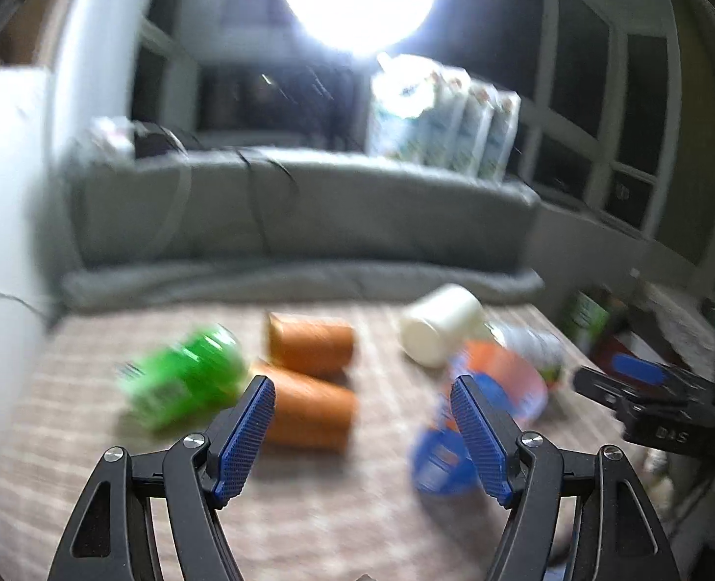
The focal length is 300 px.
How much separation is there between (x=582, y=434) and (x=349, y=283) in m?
0.382

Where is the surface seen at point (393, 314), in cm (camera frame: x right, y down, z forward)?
(5.3, 3.5, 44.3)

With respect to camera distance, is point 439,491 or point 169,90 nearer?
point 439,491

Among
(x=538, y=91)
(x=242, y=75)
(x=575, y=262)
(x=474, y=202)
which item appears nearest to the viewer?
(x=474, y=202)

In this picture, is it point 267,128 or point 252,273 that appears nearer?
point 252,273

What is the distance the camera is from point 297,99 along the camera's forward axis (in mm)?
979

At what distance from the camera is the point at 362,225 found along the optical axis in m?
0.445

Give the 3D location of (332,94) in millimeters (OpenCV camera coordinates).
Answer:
(-102, -761, 995)

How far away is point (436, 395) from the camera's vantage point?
0.310 m

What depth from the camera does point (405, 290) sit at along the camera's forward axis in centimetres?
46.2

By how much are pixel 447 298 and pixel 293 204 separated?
0.791 ft

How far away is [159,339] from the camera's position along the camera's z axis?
31.4 centimetres

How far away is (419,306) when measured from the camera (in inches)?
13.71

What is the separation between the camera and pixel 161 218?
0.357 metres

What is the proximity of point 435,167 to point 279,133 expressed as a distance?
76.1 cm

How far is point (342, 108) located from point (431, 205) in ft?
2.774

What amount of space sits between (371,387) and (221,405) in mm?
158

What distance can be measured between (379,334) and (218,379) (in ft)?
0.729

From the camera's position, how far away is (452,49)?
0.946 metres

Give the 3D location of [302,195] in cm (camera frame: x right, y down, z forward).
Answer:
(-7.6, -13.1, 40.0)

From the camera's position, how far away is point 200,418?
0.236 metres

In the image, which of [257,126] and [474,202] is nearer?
[474,202]

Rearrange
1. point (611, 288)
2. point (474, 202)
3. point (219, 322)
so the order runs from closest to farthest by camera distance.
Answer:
point (219, 322) < point (474, 202) < point (611, 288)
